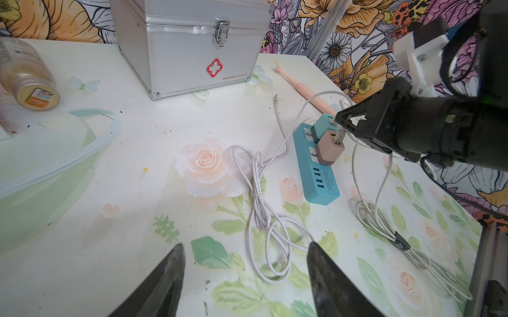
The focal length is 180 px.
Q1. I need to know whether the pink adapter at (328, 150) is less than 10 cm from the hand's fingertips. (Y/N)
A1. N

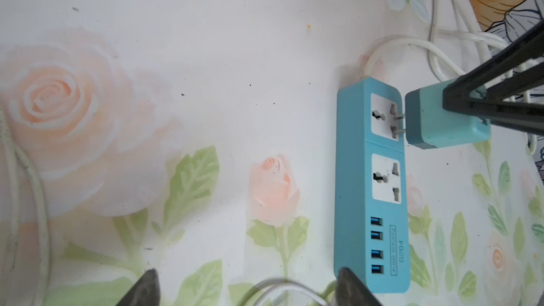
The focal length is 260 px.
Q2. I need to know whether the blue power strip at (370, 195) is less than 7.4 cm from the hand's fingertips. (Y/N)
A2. N

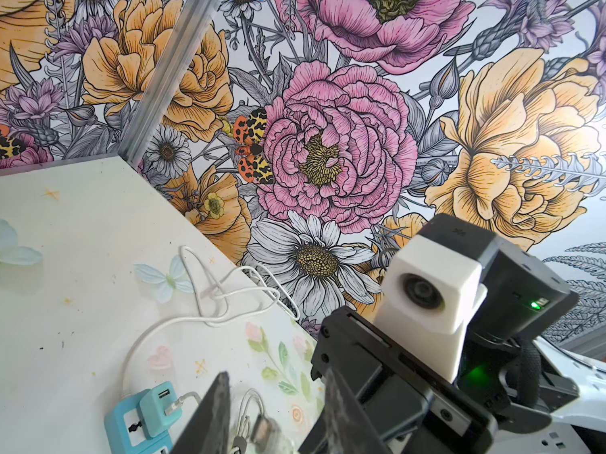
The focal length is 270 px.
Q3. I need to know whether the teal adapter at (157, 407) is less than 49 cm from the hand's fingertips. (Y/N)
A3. Y

